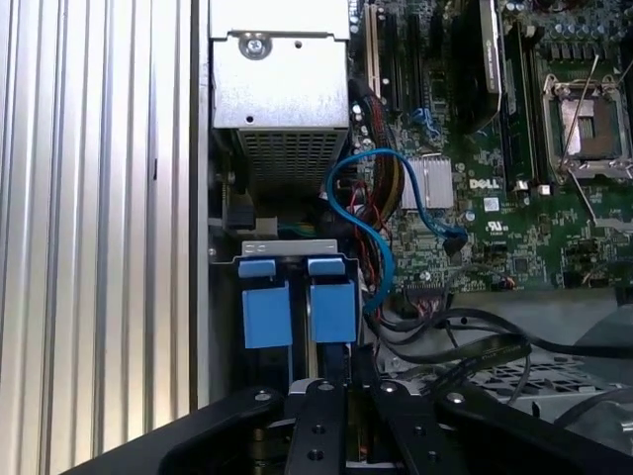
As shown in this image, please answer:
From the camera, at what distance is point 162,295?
0.321m

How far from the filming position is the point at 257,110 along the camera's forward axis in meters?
0.176

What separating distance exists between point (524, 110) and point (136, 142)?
32.4 centimetres

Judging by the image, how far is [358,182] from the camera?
0.945 feet

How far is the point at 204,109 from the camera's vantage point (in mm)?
170

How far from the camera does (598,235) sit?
13.43 inches

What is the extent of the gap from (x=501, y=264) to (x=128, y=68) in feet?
1.199

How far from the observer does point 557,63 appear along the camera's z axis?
0.350 meters

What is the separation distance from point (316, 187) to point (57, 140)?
22.7cm

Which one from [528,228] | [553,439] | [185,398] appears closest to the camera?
[553,439]

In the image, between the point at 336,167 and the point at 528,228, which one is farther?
the point at 528,228

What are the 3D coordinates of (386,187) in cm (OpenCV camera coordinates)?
(4.7, -3.7, 26.2)

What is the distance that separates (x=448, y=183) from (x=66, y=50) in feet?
1.140

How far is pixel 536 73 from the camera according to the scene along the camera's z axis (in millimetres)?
342

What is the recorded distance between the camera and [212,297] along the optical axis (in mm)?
169

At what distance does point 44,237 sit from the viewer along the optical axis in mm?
314

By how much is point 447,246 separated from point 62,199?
0.302 metres

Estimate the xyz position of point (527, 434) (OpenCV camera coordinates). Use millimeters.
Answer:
(44, 40, 81)

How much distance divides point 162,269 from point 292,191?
0.129m

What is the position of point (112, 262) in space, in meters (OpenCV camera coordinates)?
(-0.166, 0.016, 0.319)

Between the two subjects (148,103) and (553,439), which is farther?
(148,103)

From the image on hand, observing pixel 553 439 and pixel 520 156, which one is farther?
pixel 520 156

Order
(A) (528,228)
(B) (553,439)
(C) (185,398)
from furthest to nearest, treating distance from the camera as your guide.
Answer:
(A) (528,228) → (C) (185,398) → (B) (553,439)
